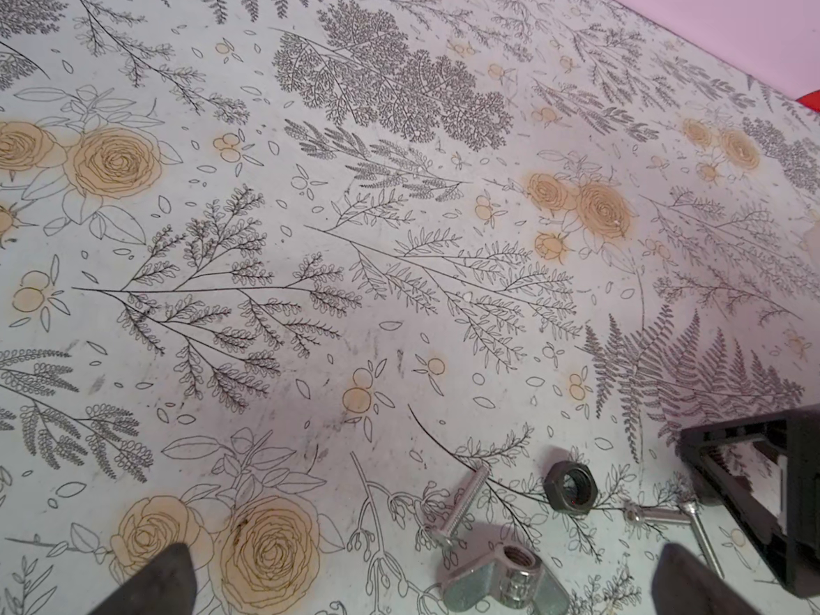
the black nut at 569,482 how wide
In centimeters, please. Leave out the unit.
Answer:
2.6
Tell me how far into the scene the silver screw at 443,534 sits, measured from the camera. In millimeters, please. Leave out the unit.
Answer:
195
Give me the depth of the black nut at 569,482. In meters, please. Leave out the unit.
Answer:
0.223
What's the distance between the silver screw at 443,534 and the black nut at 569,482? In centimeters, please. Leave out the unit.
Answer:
6.7
